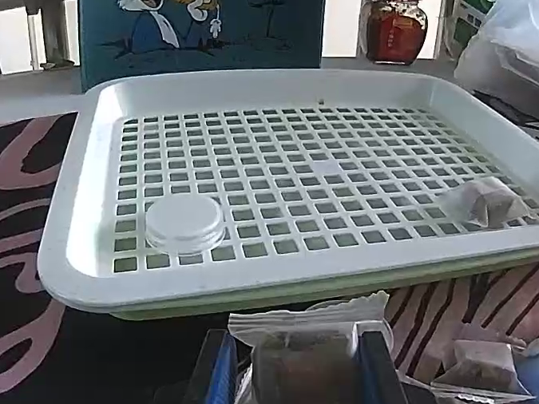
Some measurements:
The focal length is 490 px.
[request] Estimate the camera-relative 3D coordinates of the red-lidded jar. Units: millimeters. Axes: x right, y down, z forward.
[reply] [124, -235, 563]
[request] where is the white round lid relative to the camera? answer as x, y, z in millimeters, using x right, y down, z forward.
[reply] [-51, 3, 230]
